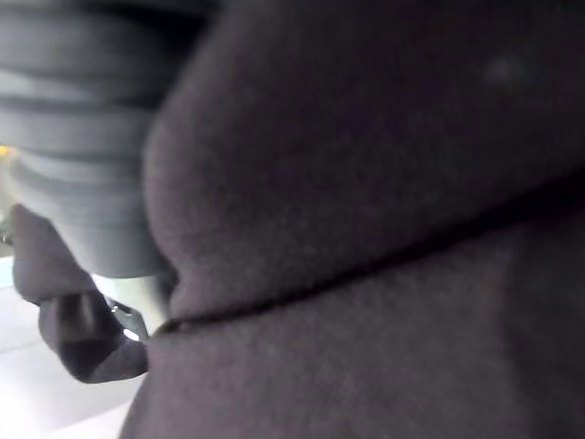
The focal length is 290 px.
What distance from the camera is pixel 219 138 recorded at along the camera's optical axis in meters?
0.058

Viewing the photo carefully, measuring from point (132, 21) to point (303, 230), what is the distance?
0.184 ft

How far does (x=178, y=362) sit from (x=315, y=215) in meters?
0.049

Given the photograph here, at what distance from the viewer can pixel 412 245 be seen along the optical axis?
2.46 inches

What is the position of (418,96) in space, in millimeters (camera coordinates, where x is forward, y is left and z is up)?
(53, -22, 22)

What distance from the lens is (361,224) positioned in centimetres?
6.1

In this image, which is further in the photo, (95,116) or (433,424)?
(95,116)

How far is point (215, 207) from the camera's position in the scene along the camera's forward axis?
62mm

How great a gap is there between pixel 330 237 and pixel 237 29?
4.2 cm

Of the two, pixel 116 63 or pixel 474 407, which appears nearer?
pixel 474 407

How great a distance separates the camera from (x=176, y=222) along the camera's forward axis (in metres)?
0.066

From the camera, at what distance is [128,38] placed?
0.063 m

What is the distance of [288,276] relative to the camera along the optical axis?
6.6 centimetres

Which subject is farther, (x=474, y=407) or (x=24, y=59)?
(x=24, y=59)

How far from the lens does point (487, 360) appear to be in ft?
0.149

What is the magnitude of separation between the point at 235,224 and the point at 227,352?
1.15 inches

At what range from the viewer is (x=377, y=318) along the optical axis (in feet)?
0.182

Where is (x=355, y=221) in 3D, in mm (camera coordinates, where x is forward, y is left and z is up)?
(61, -13, 0)

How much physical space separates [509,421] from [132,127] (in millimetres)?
95

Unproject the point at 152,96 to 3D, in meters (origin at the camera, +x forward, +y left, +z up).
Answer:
(0.070, 0.033, 0.029)

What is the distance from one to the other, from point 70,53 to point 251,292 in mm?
66
